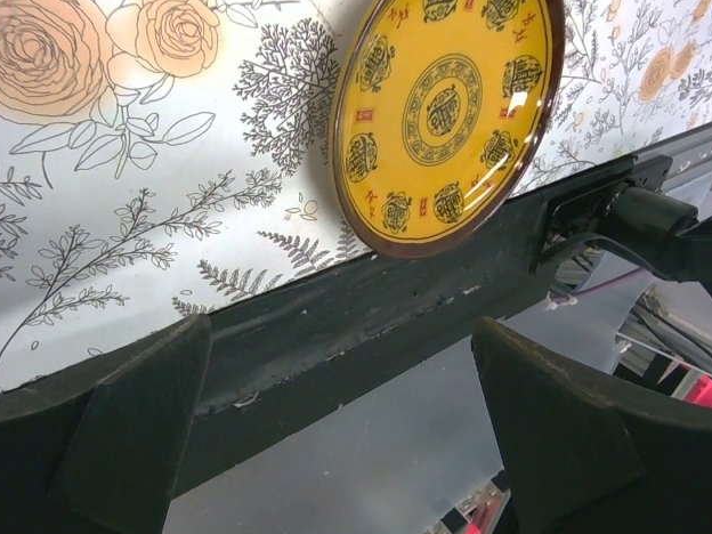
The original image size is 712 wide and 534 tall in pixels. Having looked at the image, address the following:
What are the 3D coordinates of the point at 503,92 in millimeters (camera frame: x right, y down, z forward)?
(81, -95, 246)

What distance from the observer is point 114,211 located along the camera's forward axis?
0.516 ft

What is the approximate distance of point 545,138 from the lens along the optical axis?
0.30 m

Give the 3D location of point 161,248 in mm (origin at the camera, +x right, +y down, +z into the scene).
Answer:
(-77, -7, 175)

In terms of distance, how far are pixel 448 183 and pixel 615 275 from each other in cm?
38.2

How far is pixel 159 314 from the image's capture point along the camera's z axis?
189mm

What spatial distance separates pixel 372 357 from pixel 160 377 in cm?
20.8

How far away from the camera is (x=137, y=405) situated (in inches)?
3.84

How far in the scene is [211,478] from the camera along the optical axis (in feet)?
0.87

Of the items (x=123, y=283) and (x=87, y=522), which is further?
(x=123, y=283)

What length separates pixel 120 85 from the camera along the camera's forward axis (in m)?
0.14

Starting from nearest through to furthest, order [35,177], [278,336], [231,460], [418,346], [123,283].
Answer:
[35,177], [123,283], [278,336], [231,460], [418,346]

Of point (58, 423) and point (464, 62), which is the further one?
point (464, 62)

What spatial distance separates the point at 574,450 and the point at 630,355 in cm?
92.2

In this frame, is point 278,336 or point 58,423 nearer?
point 58,423

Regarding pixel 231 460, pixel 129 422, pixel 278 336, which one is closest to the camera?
pixel 129 422

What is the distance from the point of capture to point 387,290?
279 mm

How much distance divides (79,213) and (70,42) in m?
0.05

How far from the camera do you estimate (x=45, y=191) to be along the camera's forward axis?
0.14 meters

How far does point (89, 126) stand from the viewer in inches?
5.52

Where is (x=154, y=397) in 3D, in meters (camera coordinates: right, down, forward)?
(-0.049, 0.032, 0.106)

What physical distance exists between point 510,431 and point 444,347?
0.25 m

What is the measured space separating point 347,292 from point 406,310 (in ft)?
0.20
